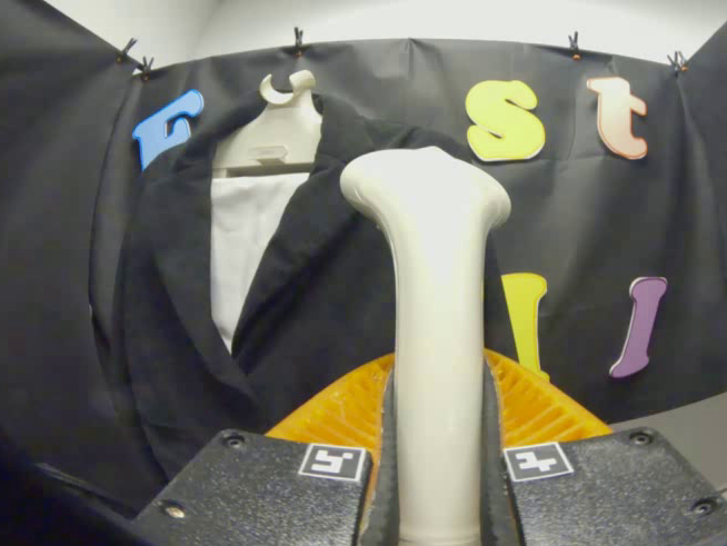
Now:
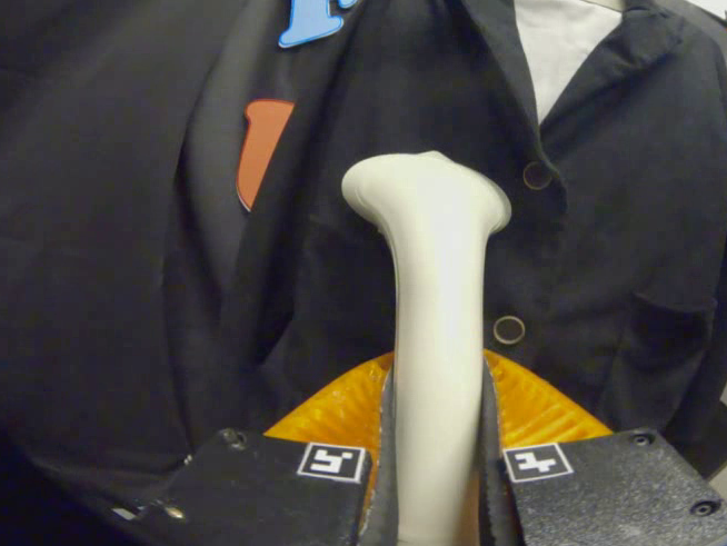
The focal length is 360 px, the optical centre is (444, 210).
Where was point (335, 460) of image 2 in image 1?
on the gripper
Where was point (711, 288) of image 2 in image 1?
hidden
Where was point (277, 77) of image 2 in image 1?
hidden
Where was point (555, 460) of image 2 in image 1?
on the gripper
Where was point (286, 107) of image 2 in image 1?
hidden
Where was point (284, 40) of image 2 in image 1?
hidden
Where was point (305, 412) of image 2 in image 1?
on the gripper
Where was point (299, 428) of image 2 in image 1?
on the gripper
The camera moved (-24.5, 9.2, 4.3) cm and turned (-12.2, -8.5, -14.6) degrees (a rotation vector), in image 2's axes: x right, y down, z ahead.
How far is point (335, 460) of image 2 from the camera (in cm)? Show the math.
Match in image 1: it moves with the camera, so can't triangulate
Depth ≈ 5.7 cm
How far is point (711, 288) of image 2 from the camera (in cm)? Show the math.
Match in image 1: hidden, so can't triangulate
Depth ≈ 22.8 cm
